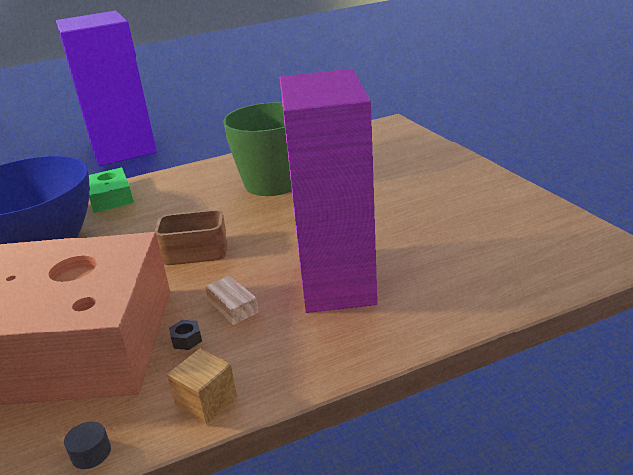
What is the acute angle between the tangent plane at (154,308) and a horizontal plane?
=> around 90 deg
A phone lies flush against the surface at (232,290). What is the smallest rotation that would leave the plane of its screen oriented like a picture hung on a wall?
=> around 90 deg
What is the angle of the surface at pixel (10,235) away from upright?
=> around 17 deg
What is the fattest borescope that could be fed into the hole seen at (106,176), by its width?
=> around 1 inch
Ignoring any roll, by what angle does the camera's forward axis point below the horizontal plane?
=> around 30 deg
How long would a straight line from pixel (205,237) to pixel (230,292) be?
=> around 4 inches
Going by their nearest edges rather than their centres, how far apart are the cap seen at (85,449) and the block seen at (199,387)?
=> around 2 inches
